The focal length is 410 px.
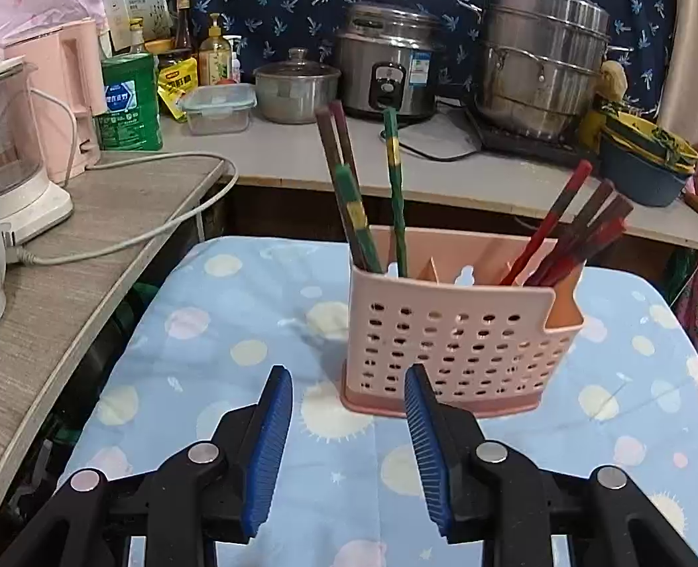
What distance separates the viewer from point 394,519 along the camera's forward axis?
0.262m

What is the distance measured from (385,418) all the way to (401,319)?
110mm

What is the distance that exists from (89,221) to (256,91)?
0.504 m

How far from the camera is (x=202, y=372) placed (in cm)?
35.7

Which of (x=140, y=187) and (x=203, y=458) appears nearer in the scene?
(x=203, y=458)

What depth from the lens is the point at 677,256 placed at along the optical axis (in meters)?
0.756

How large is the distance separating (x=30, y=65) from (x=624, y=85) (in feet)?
3.840

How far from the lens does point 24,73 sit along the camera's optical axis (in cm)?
34.4

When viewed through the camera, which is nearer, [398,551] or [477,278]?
[398,551]

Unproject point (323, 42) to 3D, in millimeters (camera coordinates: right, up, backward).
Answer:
(-72, 674, -1001)

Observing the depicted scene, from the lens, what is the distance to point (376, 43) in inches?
28.91

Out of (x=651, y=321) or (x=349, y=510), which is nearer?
(x=349, y=510)

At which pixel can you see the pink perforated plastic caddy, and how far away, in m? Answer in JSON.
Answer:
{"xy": [455, 343], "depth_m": 0.279}

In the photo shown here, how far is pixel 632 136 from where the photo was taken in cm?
62.2

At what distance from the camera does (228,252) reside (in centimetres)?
51.1

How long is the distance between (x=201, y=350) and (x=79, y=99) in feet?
1.413

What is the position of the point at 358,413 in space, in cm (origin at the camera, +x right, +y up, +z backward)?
(0.9, -11.1, -33.7)

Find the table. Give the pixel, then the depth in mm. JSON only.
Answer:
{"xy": [213, 369], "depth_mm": 360}

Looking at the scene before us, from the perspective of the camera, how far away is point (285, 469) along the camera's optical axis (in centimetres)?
29.1
